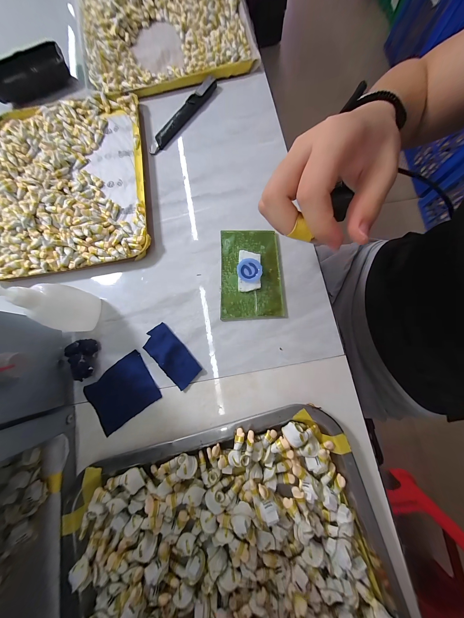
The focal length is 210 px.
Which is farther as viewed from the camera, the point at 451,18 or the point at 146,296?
the point at 451,18

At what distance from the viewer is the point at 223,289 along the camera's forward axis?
0.232 metres

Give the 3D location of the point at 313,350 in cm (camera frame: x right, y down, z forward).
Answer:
(8.6, 4.4, 21.9)

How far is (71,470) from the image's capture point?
0.652 feet

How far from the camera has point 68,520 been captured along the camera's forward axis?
184mm

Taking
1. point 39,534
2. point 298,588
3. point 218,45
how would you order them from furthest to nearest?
point 218,45 → point 39,534 → point 298,588

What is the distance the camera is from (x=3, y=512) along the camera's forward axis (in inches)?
6.94

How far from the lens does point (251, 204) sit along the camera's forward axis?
0.831ft

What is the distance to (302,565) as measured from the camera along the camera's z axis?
0.167 metres

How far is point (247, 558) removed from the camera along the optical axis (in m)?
0.167

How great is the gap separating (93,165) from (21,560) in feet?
1.343

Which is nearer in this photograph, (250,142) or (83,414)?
(83,414)

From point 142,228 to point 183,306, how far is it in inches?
4.22

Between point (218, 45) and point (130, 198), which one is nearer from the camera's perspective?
point (130, 198)

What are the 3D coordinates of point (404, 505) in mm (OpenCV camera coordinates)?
(548, 623, 657)

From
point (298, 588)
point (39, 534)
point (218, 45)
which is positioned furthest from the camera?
point (218, 45)

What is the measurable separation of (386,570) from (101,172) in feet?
1.634

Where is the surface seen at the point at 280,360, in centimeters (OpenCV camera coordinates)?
(5.0, 5.4, 21.8)

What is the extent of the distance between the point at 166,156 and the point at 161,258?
0.477 feet

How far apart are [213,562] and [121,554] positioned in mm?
80

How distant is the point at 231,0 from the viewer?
0.954 ft

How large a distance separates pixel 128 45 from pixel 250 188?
29.6cm

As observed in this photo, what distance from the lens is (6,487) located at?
175 millimetres
